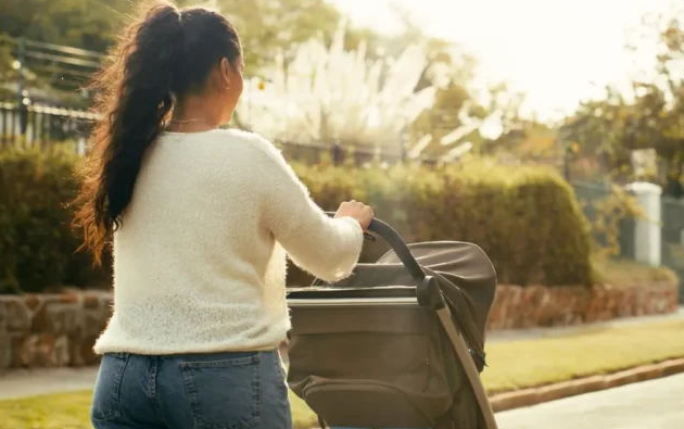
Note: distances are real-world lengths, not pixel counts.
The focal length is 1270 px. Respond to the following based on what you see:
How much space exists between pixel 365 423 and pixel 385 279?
0.50 metres

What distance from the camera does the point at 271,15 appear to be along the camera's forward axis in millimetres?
41090

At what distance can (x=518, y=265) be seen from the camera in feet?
66.5

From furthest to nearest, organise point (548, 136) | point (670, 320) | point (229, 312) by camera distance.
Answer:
point (548, 136)
point (670, 320)
point (229, 312)

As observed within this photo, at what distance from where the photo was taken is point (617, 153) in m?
37.9

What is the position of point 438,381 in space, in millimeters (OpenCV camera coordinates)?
(316, 551, 4179)

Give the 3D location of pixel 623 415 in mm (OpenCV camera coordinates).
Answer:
(2300, 1640, 10365)

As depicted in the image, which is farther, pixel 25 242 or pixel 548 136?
pixel 548 136

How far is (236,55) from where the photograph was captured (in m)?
3.05

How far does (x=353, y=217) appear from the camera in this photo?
10.8 feet

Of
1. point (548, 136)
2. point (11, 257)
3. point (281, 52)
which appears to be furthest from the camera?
point (548, 136)

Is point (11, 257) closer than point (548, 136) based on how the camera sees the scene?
Yes

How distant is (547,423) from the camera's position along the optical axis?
10.0 meters

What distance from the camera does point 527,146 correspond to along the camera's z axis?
44937 millimetres

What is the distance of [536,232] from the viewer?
66.7 ft

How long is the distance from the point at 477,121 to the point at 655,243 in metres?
24.2

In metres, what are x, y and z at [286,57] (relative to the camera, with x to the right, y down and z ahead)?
(-1.71, -4.80, 38.74)

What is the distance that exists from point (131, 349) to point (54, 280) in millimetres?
9916

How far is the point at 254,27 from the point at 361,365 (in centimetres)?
2958

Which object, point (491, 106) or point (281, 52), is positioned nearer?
point (281, 52)

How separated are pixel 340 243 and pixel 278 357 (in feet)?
1.05

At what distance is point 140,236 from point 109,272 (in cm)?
1061

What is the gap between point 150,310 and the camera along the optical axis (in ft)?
9.67
